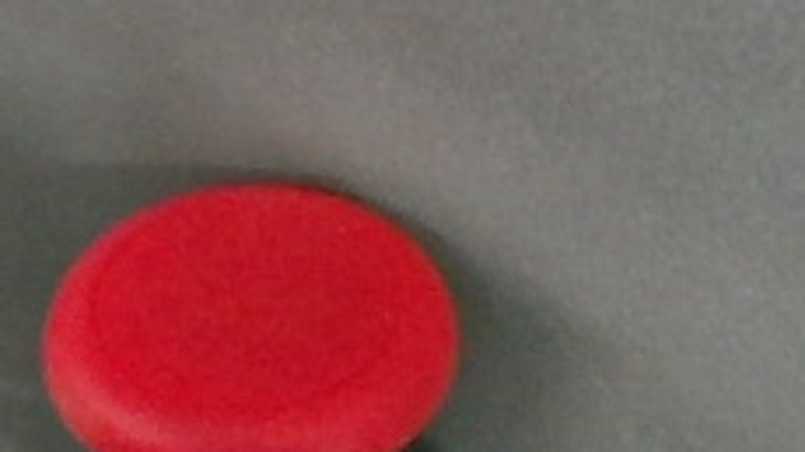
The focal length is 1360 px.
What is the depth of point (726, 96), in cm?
12.6
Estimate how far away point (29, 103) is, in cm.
13.9
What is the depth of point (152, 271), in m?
0.129
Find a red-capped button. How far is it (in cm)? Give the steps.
Location: (246, 345)
Edge pixels: (47, 339), (456, 339)
Apparent span = 456 - 47 = 409 px
Actual span ~ 3.8 cm
Depth = focal length * actual span / apparent span = 1360 * 3.8 / 409 = 12.6 cm
